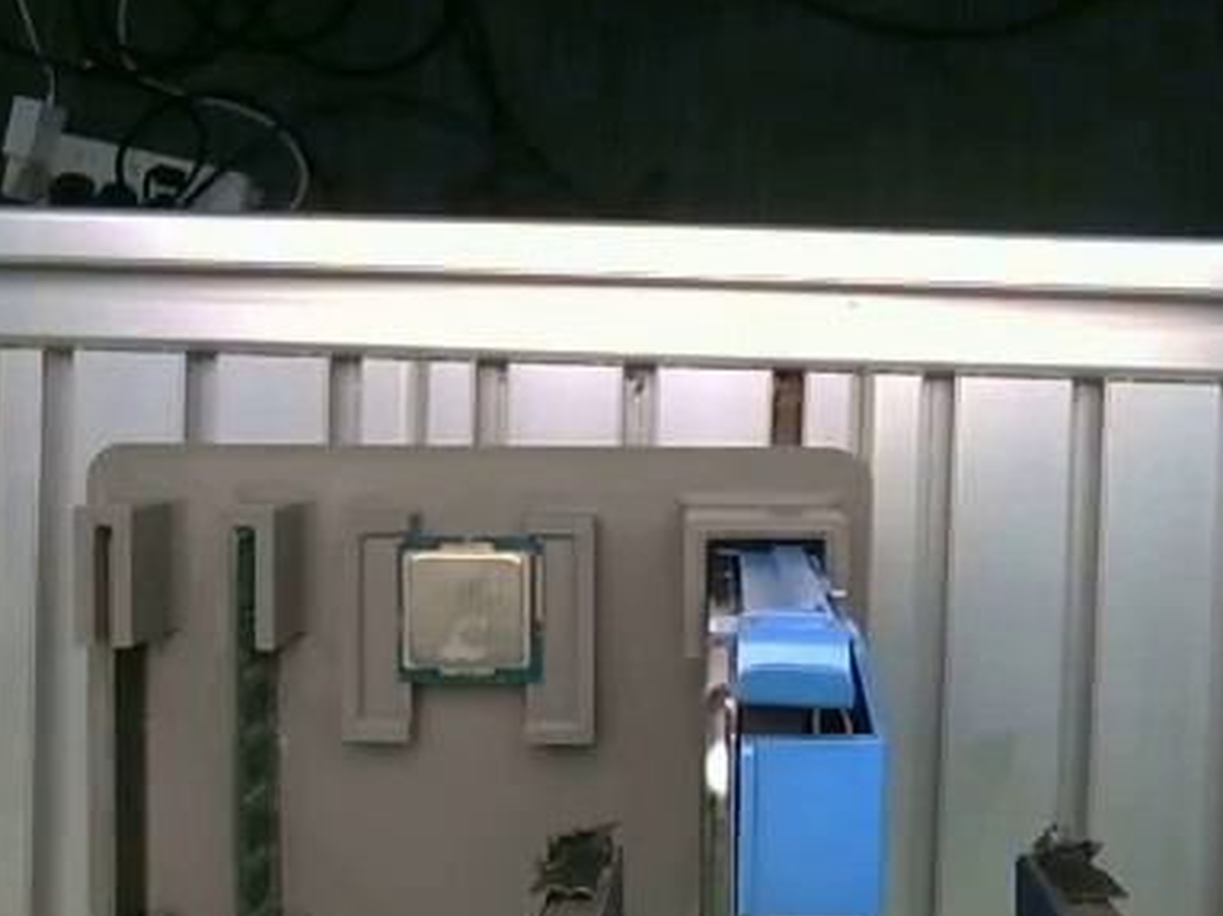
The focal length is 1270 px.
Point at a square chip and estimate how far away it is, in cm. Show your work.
Position in the image: (467, 592)
Endpoints: (467, 540), (467, 678)
Span in pixels = 678 - 540 = 138 px
Actual span ~ 3.5 cm
Depth = focal length * actual span / span in pixels = 1270 * 3.5 / 138 = 32.2 cm
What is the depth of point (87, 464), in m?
0.338
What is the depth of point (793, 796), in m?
0.178
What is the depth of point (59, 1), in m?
1.173
